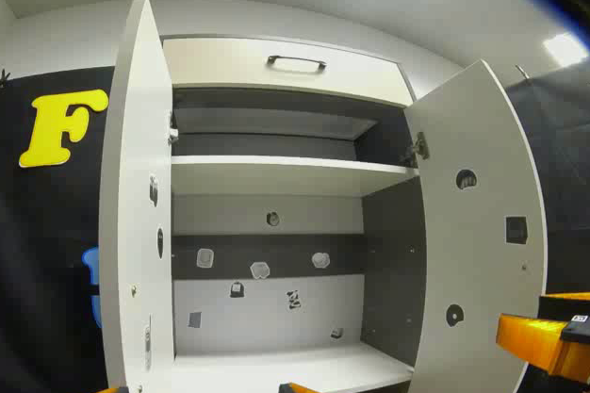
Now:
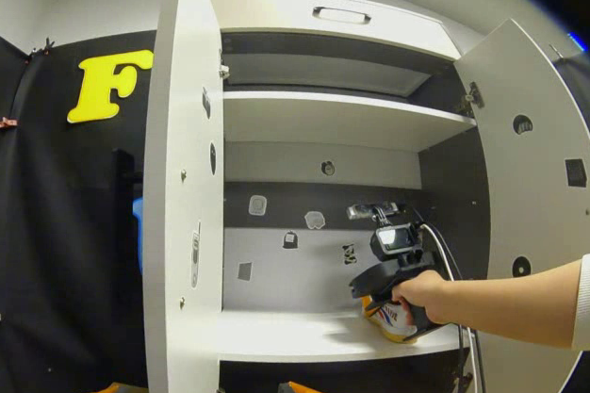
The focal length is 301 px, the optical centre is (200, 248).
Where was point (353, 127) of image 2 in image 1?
[297, 182]
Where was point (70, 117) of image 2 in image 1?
[21, 161]
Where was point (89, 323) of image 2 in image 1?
[48, 367]
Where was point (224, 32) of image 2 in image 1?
[176, 88]
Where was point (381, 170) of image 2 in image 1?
[324, 217]
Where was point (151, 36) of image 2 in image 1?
[106, 76]
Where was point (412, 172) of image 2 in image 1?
[354, 218]
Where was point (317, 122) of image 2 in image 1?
[261, 179]
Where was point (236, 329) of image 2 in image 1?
[189, 373]
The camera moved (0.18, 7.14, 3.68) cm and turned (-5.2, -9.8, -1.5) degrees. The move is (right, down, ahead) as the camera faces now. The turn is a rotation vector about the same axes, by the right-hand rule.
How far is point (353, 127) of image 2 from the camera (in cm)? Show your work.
Same point in image 1: (297, 182)
Lens distortion: too large to triangulate
Estimated depth ≈ 50.8 cm
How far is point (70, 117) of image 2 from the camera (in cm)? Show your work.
Same point in image 1: (21, 161)
Lens distortion: too large to triangulate
Estimated depth ≈ 84.8 cm
